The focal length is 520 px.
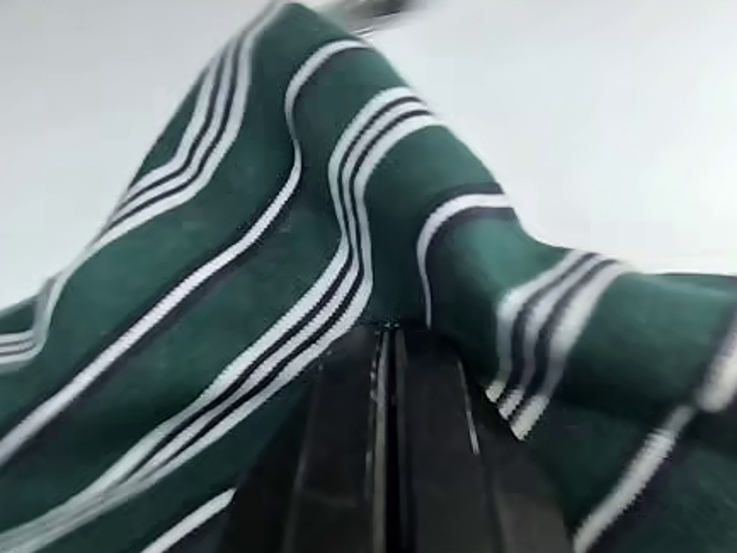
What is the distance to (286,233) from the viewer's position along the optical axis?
112mm

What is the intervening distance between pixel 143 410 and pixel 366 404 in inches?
2.00

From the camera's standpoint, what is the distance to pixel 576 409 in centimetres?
7.5

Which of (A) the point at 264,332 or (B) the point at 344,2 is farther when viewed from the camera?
(B) the point at 344,2

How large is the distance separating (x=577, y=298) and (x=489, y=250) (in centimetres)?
1.5

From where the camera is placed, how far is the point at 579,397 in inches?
2.92

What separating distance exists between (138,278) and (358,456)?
76 millimetres

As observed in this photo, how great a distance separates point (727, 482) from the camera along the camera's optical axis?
6.4cm

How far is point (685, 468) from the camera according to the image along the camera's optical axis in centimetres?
6.6

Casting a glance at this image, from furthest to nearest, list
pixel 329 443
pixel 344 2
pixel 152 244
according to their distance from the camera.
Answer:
1. pixel 344 2
2. pixel 152 244
3. pixel 329 443

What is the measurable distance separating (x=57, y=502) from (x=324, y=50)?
10.4cm

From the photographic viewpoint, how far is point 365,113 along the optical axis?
106mm

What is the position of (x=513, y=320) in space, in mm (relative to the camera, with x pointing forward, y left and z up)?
(75, -21, -7)

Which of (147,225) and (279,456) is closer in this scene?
(279,456)

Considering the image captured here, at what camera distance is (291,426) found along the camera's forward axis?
0.213 feet

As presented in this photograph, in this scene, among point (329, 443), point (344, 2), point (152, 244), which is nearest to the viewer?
point (329, 443)

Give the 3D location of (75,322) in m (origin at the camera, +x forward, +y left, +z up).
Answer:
(0.103, 0.058, -0.009)

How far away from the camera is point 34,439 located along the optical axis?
3.68 inches

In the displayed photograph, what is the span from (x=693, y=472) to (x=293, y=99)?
0.336ft

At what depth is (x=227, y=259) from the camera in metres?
0.111

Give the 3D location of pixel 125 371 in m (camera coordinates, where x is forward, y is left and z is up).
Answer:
(0.096, 0.045, -0.018)

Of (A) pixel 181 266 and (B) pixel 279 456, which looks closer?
(B) pixel 279 456

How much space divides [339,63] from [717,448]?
3.84 inches
